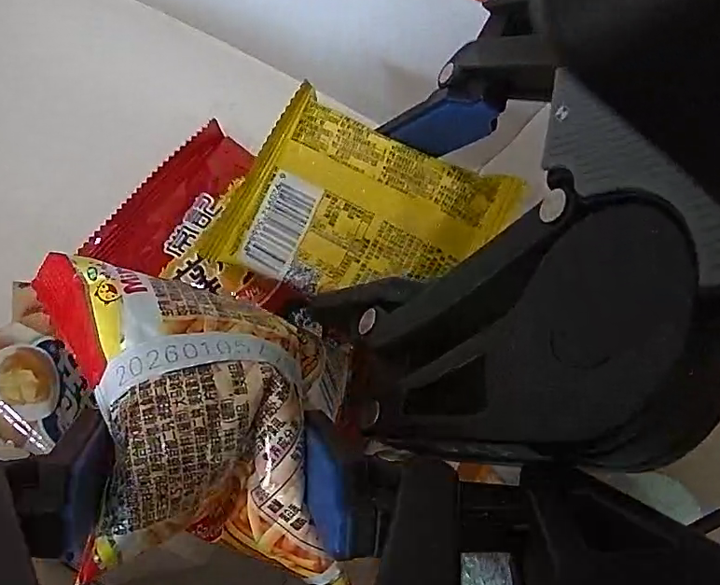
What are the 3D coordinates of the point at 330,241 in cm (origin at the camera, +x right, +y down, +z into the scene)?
(-0.9, -1.6, 21.3)

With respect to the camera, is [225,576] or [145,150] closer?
[225,576]

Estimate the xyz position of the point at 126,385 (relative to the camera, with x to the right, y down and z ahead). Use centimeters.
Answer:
(-4.3, 1.8, 12.4)

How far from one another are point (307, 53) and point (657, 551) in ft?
0.81

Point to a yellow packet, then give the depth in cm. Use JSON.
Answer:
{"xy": [358, 209], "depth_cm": 21.3}

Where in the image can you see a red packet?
(172, 200)

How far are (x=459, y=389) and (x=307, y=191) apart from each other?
10.2 cm

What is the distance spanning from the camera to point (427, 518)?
8.6 cm

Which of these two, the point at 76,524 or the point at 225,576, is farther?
the point at 225,576

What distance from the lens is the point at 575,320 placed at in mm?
111

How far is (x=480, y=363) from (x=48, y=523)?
0.258 feet

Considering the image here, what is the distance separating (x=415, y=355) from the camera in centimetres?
15.1

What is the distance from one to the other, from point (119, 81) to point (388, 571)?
23.9 cm

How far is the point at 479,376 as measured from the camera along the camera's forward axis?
126 mm

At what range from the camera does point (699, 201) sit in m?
0.10

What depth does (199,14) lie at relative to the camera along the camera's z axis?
272 mm

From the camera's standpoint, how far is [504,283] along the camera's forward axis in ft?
0.43

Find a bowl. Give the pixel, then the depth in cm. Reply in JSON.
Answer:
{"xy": [4, 386], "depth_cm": 15.4}

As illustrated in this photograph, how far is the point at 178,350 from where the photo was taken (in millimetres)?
130
